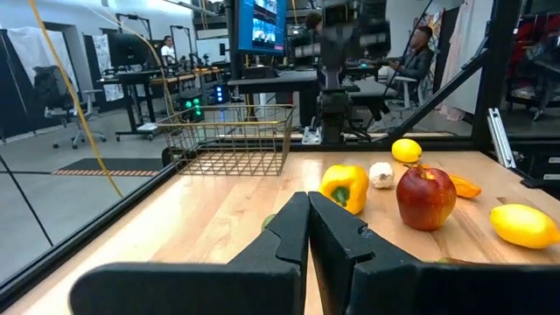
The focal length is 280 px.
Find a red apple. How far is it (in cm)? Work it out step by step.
Location: (426, 192)
Edges: (426, 169), (426, 230)
Apparent size = 230 - 169 = 61 px
Actual size ~ 8.4 cm
Depth = focal length * actual size / apparent size = 280 * 8.4 / 61 = 38.6 cm
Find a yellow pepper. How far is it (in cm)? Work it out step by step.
Location: (345, 184)
Edges: (326, 171), (366, 196)
Apparent size = sqrt((366 - 326)**2 + (196 - 171)**2) = 47 px
Actual size ~ 7.2 cm
Depth = focal length * actual size / apparent size = 280 * 7.2 / 47 = 42.9 cm
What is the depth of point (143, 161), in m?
3.461
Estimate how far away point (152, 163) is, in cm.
337.2
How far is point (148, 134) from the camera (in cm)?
446.1
